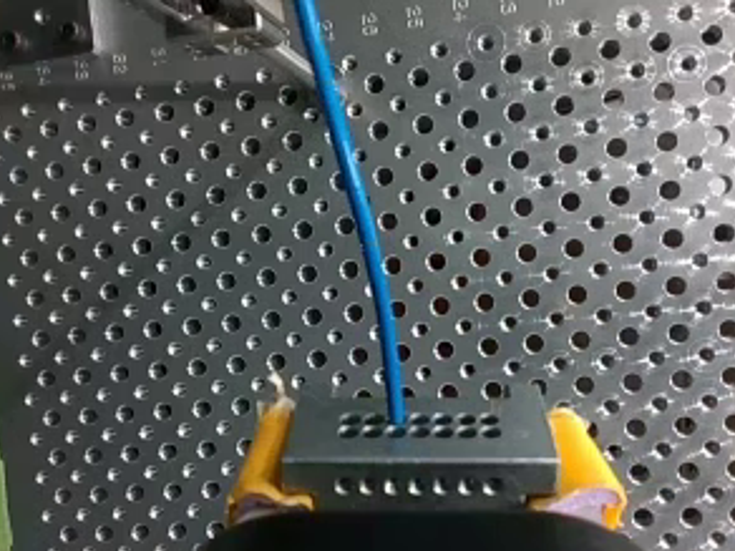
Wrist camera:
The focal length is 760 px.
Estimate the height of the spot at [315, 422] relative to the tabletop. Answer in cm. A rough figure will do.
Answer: 22 cm.
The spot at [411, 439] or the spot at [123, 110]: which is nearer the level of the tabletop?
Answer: The spot at [123, 110].
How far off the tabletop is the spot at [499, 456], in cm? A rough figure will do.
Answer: 23 cm.
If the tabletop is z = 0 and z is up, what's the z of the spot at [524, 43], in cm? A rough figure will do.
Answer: 0 cm.
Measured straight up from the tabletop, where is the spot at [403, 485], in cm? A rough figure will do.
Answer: 23 cm.
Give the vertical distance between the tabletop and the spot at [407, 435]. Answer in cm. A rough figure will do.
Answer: 23 cm.
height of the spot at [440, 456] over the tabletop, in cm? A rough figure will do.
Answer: 23 cm.
